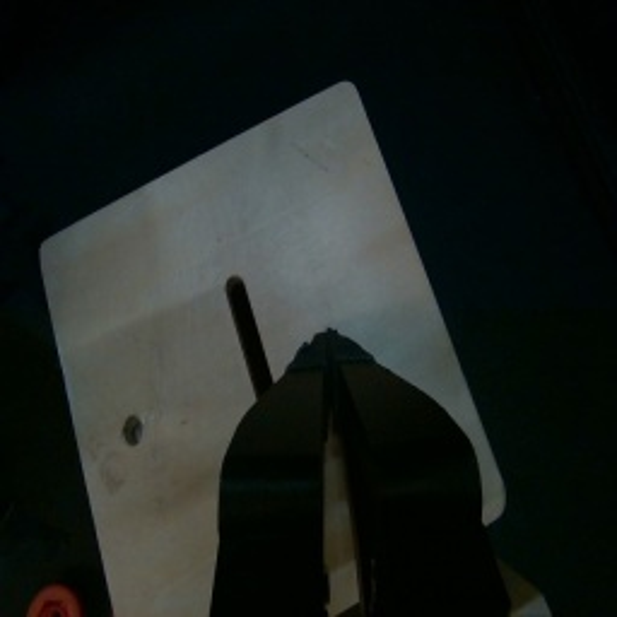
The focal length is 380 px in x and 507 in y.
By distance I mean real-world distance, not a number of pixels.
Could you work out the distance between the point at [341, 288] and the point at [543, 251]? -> 20.3 cm.
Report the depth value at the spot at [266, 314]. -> 15.6 cm.
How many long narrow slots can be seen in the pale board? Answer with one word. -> One
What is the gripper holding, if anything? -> Nothing that can be seen
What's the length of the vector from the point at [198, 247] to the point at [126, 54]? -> 23.4 cm.
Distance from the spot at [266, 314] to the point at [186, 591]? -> 8.3 cm.
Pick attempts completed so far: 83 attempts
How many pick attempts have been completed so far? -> So far, 83 pick attempts have been completed.
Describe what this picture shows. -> A dark gripper with its jaws nearly closed is above a pale board with rounded corners, a slot and a round hole, in a dimly lit scene with a bit of something orange-red at the bottom left.
